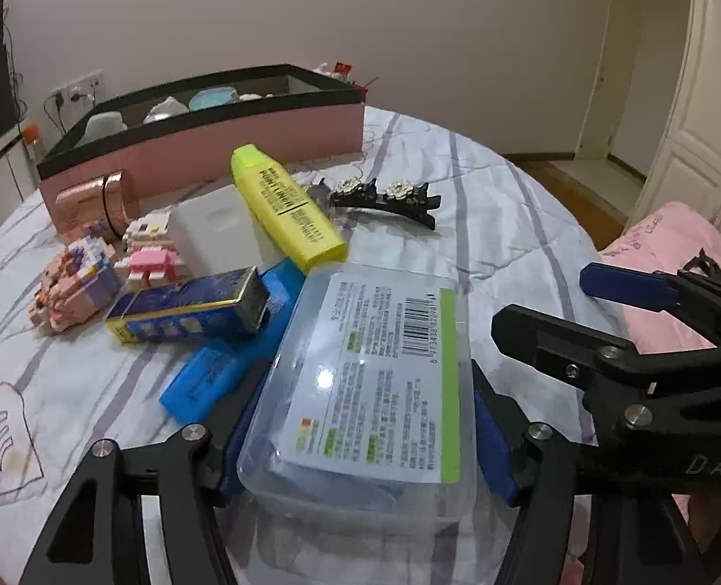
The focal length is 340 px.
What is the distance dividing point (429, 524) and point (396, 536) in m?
0.021

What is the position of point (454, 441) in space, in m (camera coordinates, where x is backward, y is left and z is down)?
(-0.076, -0.023, 0.038)

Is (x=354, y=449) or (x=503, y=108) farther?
(x=503, y=108)

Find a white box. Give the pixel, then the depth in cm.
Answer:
[213,236], 13.5 cm

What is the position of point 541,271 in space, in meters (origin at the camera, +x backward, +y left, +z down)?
(-0.170, -0.102, -0.011)

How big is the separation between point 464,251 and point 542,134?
2.696 m

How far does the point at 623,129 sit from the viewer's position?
8.100 ft

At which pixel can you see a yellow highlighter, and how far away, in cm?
[284, 207], 14.0 cm

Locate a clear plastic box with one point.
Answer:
(371, 388)

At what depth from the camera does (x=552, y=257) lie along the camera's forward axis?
0.592ft

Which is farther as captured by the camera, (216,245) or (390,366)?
(216,245)

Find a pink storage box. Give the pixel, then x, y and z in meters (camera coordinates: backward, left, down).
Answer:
(207, 144), at (-0.212, 0.113, -0.109)

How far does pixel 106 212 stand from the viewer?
15.5cm

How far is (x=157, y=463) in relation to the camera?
0.063 metres

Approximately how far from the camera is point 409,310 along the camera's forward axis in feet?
0.356

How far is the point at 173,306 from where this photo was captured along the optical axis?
0.368 feet

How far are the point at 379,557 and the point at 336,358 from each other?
6.2 centimetres

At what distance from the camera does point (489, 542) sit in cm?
7.7

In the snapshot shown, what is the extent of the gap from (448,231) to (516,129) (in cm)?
236.5

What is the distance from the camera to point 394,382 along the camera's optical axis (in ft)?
0.289

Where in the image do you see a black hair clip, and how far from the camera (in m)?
[389,197], 0.185 m

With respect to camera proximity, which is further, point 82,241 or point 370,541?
point 82,241

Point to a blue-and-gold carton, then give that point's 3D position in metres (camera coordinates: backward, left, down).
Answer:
(187, 309), at (-0.109, 0.062, 0.007)
